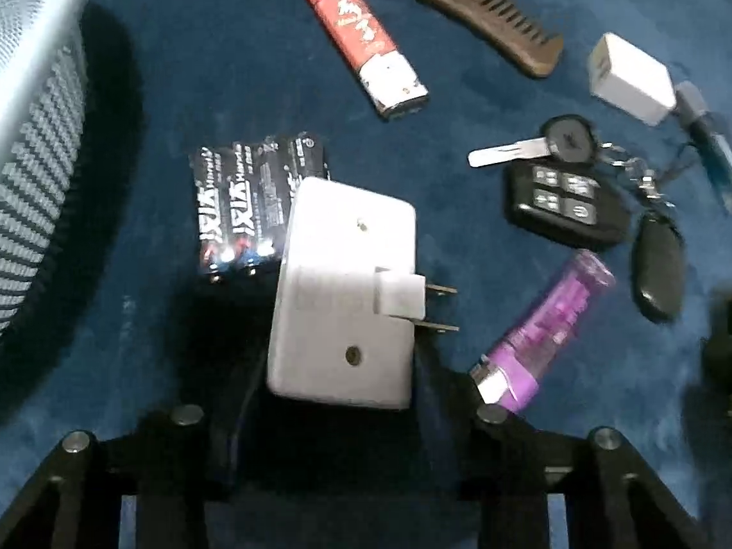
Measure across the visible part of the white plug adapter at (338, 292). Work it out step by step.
Actual span ~ 4.3 cm
Opposite edges: (278, 283), (425, 305)
Apparent span = sqrt((425 - 278)**2 + (305 - 283)**2) = 149 px
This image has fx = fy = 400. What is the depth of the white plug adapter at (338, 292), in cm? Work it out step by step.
Depth = focal length * actual span / apparent span = 400 * 4.3 / 149 = 11.5 cm
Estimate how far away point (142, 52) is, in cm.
15.4
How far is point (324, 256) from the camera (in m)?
0.110
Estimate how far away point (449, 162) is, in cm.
15.1
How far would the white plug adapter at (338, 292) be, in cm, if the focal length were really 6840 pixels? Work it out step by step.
Depth = focal length * actual span / apparent span = 6840 * 4.3 / 149 = 197.4 cm
